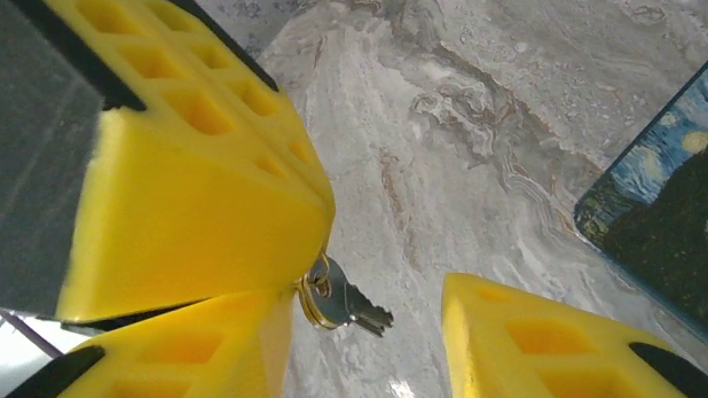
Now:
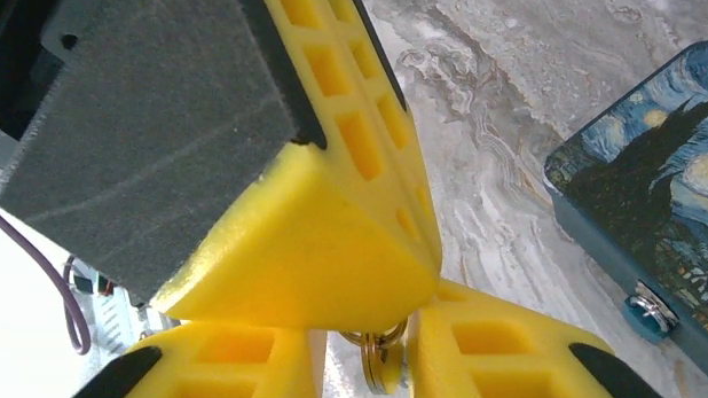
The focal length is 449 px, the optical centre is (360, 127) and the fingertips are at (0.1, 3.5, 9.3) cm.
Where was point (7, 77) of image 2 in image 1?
out of view
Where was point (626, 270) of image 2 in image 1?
[698, 337]
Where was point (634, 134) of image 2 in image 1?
[673, 165]
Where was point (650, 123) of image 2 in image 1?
[690, 149]
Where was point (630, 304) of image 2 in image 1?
out of view
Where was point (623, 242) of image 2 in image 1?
[686, 305]
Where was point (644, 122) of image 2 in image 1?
[683, 148]
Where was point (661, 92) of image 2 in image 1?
[697, 108]
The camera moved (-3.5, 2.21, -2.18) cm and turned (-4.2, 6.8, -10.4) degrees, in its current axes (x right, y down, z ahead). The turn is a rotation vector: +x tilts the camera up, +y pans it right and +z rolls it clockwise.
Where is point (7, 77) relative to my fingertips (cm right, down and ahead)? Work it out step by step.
Match in image 1: out of view, so can't triangulate
Depth by eye ≈ 7.4 cm
Right of the camera = (x - centre x) * depth / focal length = (7 - 360) * 7.4 / 449 = -5.8 cm
Down from the camera = (y - centre y) * depth / focal length = (77 - 127) * 7.4 / 449 = -0.8 cm
From the fingertips = (right, down, depth) - fingertips = (-5.8, -0.8, 7.4) - (0.1, 3.5, 9.3) = (-5.9, -4.3, -1.9) cm
Between the fingers? no
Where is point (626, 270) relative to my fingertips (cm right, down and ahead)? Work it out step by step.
Match in image 1: (698, 337)
Lens distortion: small
With the camera's turn undone = (698, 337) rotated by (4.2, -6.8, 10.4) degrees = (577, 332)
Parallax in y = 332 - 270 = 62 px
Pixels from centre = 332 - 127 = 205 px
Depth = (focal length * move down - pixels from centre * move ahead) / parallax = (449 * 2.21 - 205 * (-2.18)) / 62 = (992.29 - (-446.9)) / 62 = 1439.19 / 62 = 23.2 cm
Right of the camera ≈ 13.9 cm
Down from the camera ≈ 7.4 cm
From the fingertips = (right, down, depth) - fingertips = (13.9, 7.4, 23.2) - (0.1, 3.5, 9.3) = (13.8, 3.9, 13.9) cm
Between the fingers? no
